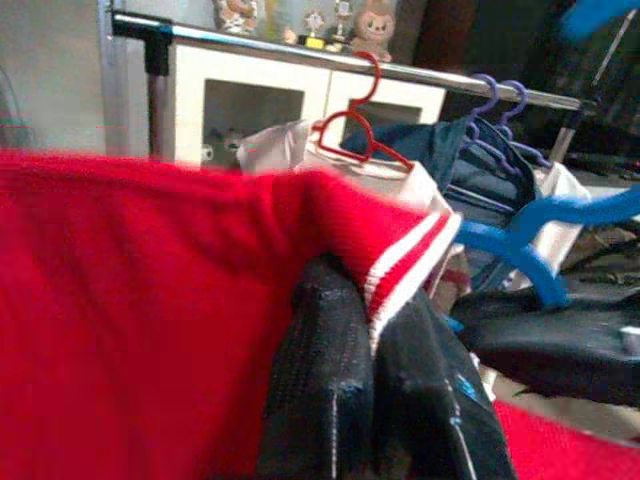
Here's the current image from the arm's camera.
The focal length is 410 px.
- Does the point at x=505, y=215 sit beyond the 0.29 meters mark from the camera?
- Yes.
